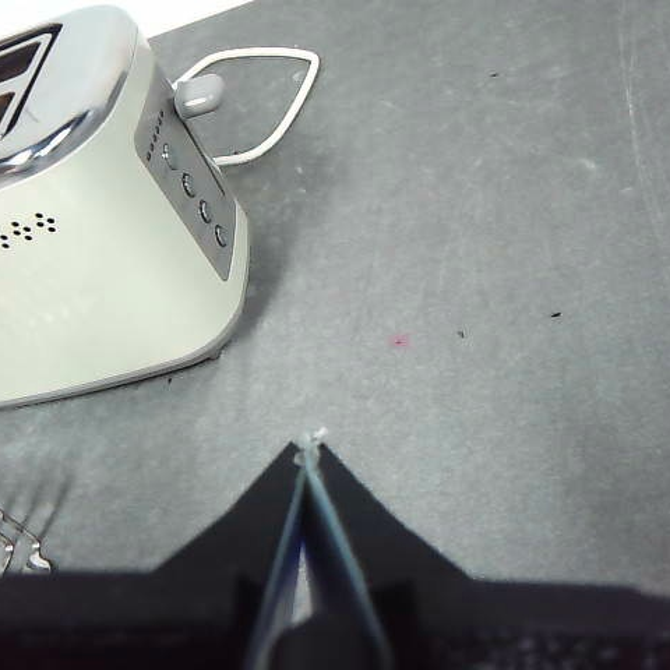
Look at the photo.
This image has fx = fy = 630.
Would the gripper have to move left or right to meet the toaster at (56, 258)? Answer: left
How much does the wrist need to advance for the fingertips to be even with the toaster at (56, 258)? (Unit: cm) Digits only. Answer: 19.9
